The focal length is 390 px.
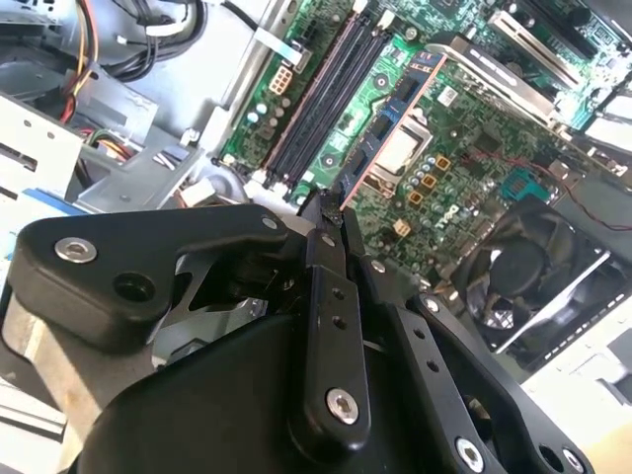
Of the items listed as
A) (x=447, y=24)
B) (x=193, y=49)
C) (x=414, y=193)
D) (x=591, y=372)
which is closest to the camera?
(x=447, y=24)

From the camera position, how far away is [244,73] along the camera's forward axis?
0.31 meters

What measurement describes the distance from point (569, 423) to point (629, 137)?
414 mm

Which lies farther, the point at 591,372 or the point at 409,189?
the point at 591,372

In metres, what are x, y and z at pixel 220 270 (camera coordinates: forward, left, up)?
(0.103, 0.025, -0.009)

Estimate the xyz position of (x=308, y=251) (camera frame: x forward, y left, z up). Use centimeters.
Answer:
(11.3, 0.2, -0.4)

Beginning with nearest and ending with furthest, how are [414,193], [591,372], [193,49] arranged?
[193,49]
[414,193]
[591,372]

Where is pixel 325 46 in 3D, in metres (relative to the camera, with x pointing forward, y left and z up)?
(0.290, -0.008, 0.142)

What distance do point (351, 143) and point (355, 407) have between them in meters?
0.28

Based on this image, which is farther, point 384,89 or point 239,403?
point 384,89

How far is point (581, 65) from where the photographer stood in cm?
30.0

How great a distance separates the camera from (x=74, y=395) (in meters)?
0.06

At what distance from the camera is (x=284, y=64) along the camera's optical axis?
0.29 meters

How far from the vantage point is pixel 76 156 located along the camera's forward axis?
0.596 ft

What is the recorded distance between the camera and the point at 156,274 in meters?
0.07

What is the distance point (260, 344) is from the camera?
0.250 feet

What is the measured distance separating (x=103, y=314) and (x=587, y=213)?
0.30 m

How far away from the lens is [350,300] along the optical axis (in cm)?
9.3

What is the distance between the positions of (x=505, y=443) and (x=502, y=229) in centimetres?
25.3

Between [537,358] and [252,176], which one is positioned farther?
[252,176]

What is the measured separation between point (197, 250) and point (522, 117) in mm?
252

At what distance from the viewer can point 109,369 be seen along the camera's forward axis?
6.4cm

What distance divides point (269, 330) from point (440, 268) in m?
0.32
